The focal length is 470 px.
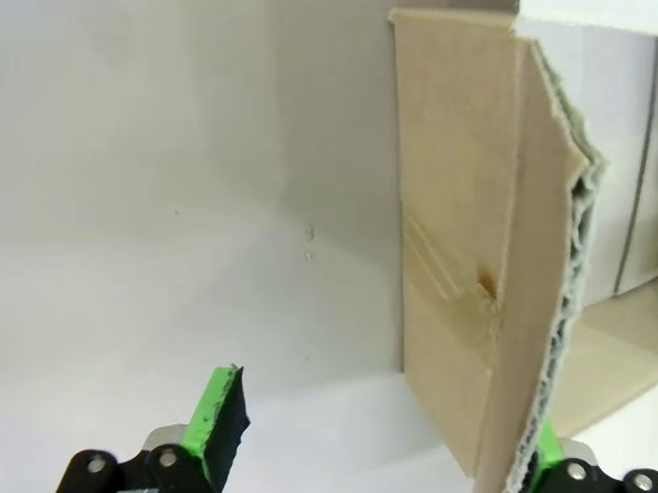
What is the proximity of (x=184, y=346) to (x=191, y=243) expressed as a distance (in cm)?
6.8

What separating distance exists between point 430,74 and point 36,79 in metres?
0.179

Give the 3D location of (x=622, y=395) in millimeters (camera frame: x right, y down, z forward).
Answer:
(196, 97, 260)

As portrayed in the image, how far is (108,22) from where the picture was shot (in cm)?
18.2

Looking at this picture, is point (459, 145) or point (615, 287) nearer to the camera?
point (459, 145)

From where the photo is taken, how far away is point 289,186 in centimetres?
24.7

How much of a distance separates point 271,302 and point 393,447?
19.9 cm

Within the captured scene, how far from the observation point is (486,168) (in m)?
0.156

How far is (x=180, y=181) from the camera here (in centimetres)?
22.7

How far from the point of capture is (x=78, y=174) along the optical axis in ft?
0.682

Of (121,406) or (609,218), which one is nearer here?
(121,406)

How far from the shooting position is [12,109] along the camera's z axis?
7.18 inches

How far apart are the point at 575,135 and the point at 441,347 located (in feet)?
0.547

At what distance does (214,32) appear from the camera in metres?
0.200

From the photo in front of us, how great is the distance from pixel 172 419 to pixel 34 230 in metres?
0.158

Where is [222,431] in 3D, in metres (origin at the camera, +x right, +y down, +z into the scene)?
(-0.028, 0.048, 0.114)

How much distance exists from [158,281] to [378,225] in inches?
5.12

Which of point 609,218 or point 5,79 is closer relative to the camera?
point 5,79

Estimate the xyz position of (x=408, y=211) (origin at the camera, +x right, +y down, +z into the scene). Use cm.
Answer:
(4.5, -2.0, 26.2)

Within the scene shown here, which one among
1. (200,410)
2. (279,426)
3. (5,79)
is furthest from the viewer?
(279,426)

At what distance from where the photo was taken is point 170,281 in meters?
0.250

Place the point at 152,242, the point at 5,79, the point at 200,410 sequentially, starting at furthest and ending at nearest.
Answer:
the point at 152,242 > the point at 5,79 > the point at 200,410

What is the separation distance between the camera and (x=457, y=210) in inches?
7.52
